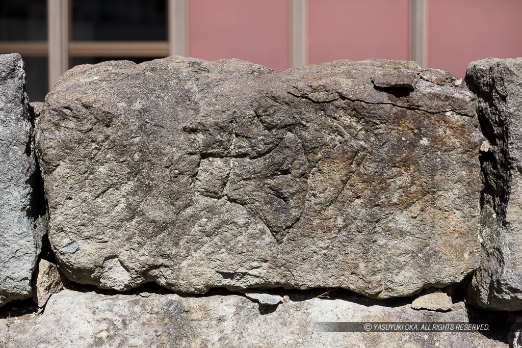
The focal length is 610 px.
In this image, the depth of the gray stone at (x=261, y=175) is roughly 100.3 centimetres.
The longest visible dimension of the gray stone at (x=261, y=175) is 72.0 centimetres.
